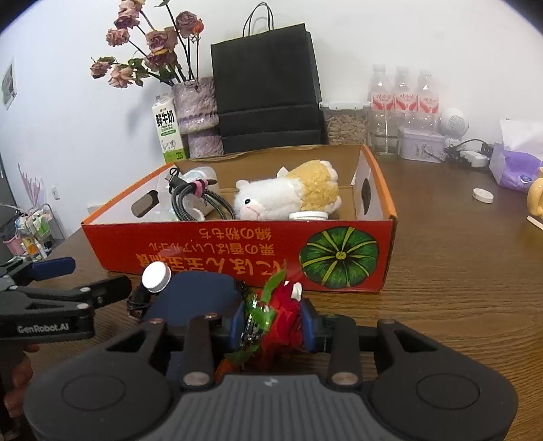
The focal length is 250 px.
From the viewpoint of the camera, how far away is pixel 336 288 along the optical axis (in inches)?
7.94

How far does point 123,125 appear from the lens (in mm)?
785

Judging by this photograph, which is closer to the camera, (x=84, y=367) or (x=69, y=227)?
(x=84, y=367)

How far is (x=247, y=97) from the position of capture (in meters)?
0.538

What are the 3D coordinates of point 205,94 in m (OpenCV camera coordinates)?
(-0.176, -0.394, 0.561)

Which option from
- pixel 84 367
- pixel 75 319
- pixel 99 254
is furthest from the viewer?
pixel 99 254

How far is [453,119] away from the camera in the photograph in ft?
1.463

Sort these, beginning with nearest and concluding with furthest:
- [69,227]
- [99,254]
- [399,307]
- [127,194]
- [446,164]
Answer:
[399,307]
[99,254]
[127,194]
[446,164]
[69,227]

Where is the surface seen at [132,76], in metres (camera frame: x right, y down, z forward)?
(-0.379, -0.457, 0.490)

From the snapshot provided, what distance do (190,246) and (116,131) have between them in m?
0.946

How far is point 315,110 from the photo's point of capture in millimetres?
509

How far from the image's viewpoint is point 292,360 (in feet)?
0.520

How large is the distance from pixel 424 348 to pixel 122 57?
1091 mm

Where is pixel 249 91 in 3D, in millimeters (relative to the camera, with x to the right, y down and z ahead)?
(-55, -369, 528)

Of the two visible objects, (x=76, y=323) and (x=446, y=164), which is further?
(x=446, y=164)

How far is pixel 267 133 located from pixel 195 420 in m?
0.613

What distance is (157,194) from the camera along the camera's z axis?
0.368 m

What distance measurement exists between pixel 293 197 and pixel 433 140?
1.402ft

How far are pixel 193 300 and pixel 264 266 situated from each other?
0.063 meters

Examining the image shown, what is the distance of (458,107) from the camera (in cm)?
46.5

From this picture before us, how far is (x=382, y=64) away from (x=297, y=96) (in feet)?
0.781

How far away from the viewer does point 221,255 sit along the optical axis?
20.7 cm

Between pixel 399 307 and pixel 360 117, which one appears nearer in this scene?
pixel 399 307
